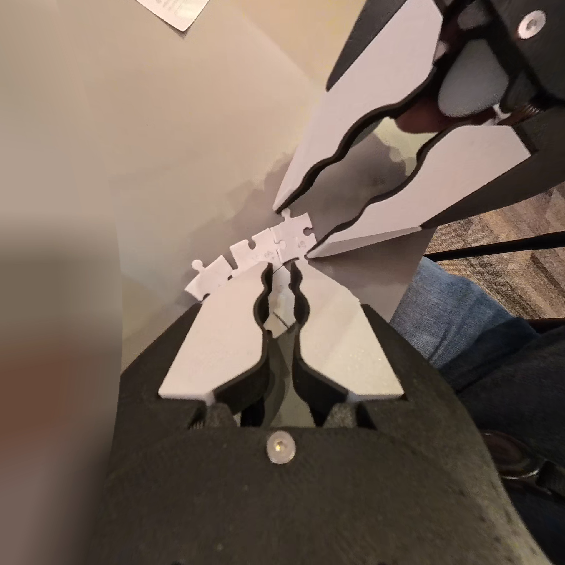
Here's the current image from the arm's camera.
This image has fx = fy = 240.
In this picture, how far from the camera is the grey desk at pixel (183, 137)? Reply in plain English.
The z-distance from the camera to the grey desk at pixel (183, 137) is 137 millimeters.
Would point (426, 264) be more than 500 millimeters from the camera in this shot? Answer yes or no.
No
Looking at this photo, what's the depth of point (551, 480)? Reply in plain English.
The camera is separated from point (551, 480) by 119 millimeters.
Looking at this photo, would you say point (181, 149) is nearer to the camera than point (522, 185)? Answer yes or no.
No
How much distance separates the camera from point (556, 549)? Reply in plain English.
The range from the camera to point (556, 549) is 115 millimeters.
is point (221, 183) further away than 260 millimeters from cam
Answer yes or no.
No
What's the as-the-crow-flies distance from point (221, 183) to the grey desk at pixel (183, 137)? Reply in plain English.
Going straight from point (221, 183) to the grey desk at pixel (183, 137) covers 32 millimeters.
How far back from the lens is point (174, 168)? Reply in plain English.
Point (174, 168) is at a depth of 135 millimeters.
